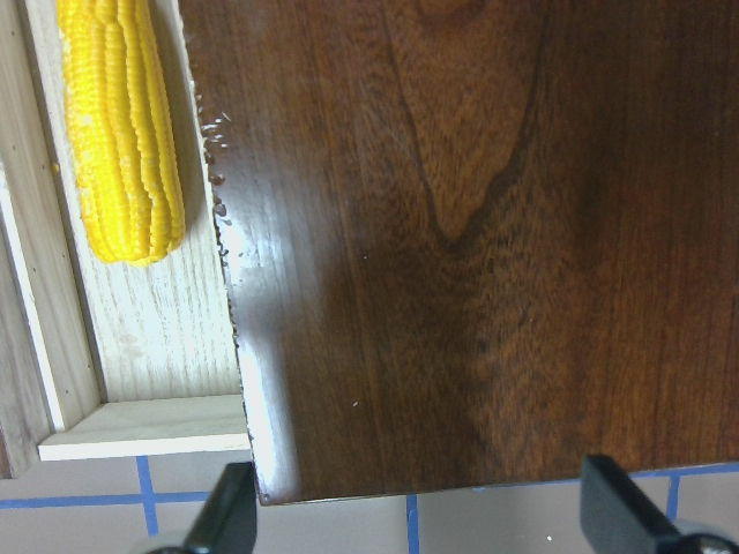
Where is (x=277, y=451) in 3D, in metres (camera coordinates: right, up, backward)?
(-0.043, -0.078, -0.242)

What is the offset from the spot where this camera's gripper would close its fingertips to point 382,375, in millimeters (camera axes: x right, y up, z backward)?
(-8, 15, -74)

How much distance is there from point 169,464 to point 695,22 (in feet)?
1.602

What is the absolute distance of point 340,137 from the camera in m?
0.213

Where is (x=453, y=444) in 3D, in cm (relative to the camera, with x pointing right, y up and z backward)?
(3.6, -7.4, -24.0)

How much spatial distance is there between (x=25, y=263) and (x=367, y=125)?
0.722ft

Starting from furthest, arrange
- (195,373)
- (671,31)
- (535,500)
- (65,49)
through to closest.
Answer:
1. (535,500)
2. (195,373)
3. (65,49)
4. (671,31)

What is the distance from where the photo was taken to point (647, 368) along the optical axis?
23.2 cm

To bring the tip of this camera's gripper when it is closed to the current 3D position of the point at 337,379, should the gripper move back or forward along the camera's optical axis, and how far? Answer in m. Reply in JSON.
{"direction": "forward", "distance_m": 0.074}

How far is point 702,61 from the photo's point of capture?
205 millimetres

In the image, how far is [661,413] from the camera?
236 mm

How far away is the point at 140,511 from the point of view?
48.9cm

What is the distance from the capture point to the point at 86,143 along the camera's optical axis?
0.264 metres

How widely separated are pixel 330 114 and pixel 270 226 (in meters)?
0.051

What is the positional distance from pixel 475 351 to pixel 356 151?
0.098 meters

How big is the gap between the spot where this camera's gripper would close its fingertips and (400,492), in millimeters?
94

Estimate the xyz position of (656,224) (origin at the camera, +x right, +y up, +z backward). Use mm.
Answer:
(116, 22, -218)

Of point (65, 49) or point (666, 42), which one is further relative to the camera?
point (65, 49)

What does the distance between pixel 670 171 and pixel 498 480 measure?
15.2 cm

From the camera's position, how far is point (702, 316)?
22.7 cm

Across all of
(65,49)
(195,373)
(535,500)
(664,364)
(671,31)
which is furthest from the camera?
(535,500)

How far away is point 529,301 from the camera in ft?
0.742

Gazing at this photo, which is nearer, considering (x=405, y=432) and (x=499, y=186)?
(x=499, y=186)

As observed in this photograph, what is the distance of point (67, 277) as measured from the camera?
1.112ft

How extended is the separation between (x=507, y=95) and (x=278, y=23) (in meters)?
0.092

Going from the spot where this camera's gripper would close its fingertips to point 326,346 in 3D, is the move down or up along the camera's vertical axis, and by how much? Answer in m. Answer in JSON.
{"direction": "up", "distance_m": 0.028}

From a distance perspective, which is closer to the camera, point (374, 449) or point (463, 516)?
point (374, 449)
